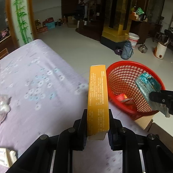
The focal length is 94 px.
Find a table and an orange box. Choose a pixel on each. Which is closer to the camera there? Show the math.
Table: pixel (37, 77), depth: about 28.4 cm
Orange box: pixel (98, 96), depth: about 10.9 cm
Depths: 10.9 < 28.4
Answer: orange box
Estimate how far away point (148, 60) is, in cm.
184.5
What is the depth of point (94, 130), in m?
0.088
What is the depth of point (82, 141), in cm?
6.8
